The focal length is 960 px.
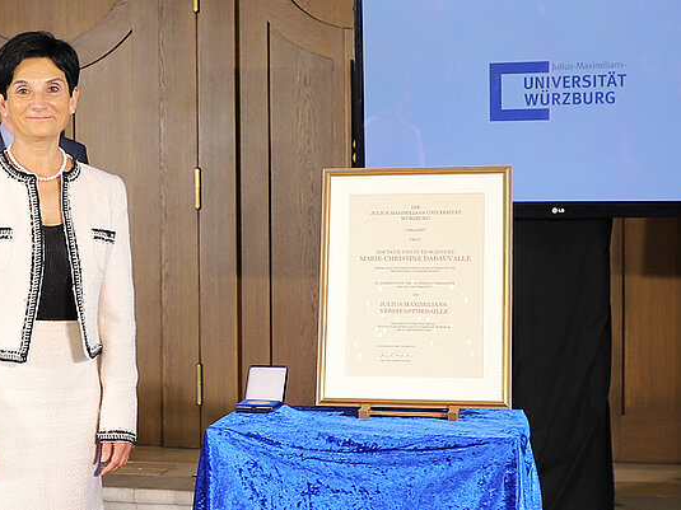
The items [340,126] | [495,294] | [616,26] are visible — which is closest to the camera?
[495,294]

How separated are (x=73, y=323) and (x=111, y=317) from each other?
0.08 meters

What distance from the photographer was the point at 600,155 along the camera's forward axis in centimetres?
296

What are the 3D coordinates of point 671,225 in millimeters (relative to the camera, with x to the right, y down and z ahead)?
(1278, -113, 3621)

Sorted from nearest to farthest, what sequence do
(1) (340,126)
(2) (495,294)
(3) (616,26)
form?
(2) (495,294) < (3) (616,26) < (1) (340,126)

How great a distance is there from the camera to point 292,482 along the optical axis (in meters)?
1.58

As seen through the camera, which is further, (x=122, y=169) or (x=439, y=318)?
(x=122, y=169)

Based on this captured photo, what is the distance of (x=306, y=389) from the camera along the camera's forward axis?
156 inches

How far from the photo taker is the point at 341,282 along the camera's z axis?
1.69 metres

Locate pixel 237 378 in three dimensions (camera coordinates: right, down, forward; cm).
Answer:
(-43, 51, 404)

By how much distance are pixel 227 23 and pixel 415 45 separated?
1.18 meters

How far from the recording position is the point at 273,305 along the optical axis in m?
4.00

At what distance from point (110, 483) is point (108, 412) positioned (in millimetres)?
1759

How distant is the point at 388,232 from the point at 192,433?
8.61ft

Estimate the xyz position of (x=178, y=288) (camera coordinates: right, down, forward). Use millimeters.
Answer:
(-676, 139, 4094)

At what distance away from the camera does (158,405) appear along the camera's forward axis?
412 centimetres

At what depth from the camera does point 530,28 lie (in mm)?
3010

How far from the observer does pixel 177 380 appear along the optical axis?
13.5 ft

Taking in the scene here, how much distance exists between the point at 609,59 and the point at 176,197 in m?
1.93

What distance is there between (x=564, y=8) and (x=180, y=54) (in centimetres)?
174

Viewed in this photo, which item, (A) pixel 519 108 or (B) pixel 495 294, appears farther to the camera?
(A) pixel 519 108

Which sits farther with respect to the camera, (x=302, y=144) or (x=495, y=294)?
(x=302, y=144)

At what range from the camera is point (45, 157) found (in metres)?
1.79
